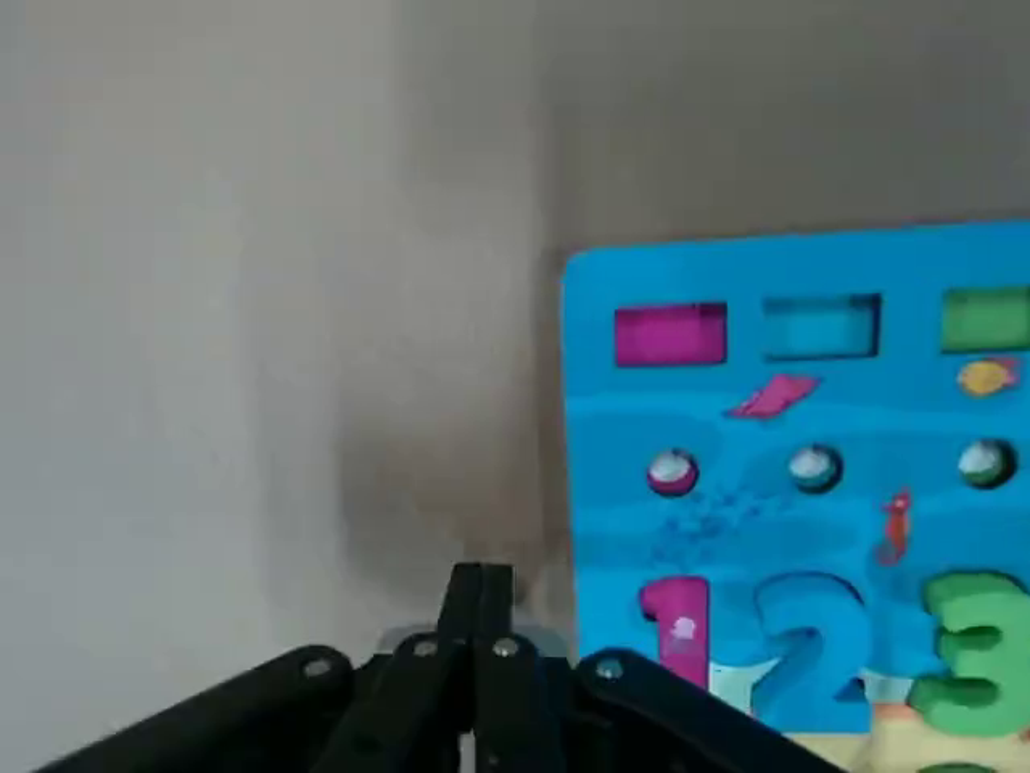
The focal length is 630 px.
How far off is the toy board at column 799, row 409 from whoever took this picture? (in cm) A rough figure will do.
Around 14 centimeters.
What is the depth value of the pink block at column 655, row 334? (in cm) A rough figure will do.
I'd say 14 centimeters.
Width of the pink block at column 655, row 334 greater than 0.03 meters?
no
